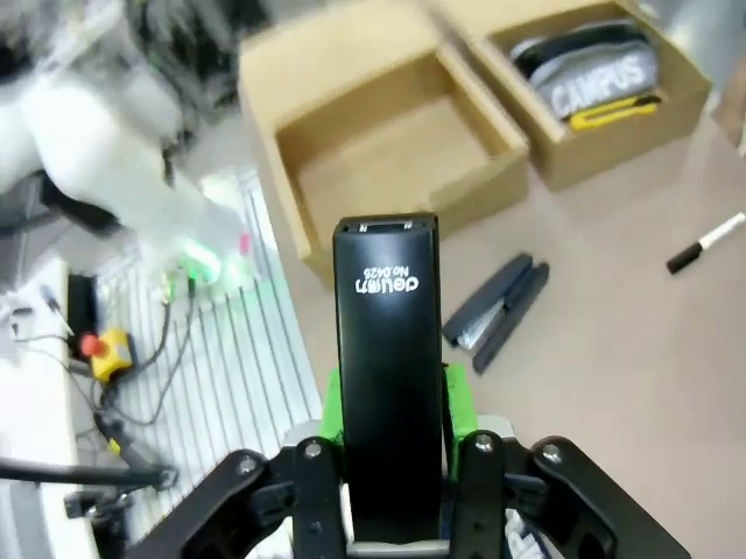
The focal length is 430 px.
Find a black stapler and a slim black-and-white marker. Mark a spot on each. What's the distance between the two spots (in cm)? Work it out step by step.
Black stapler: pixel (485, 320), depth ≈ 38.7 cm
Slim black-and-white marker: pixel (690, 253), depth ≈ 35.1 cm
Gap across the image ≈ 23.2 cm
Depth gap = 38.7 - 35.1 = 3.6 cm
Total distance = sqrt(gap across the image^2 + depth gap^2) = sqrt(23.2^2 + 3.6^2) = 23.5 cm
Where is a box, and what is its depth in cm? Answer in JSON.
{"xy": [374, 119], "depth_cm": 50.8}
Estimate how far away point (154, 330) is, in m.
0.708
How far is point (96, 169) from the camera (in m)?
0.415
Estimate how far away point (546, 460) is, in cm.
9.7
